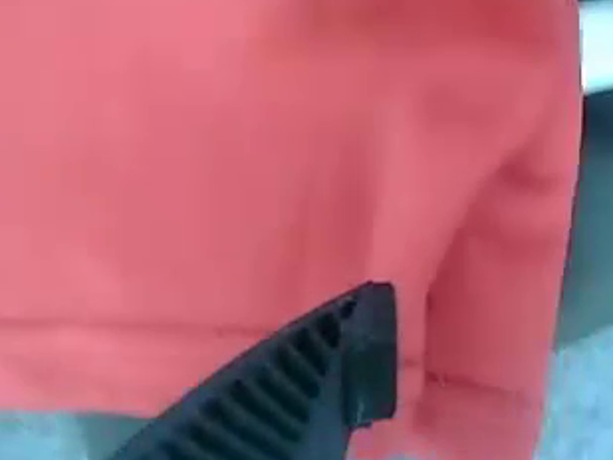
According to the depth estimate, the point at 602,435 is 22 centimetres from the camera.
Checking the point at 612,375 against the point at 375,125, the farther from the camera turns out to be the point at 612,375.
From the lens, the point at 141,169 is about 19 centimetres away.
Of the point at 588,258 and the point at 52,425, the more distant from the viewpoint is the point at 52,425.
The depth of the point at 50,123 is 19 centimetres.
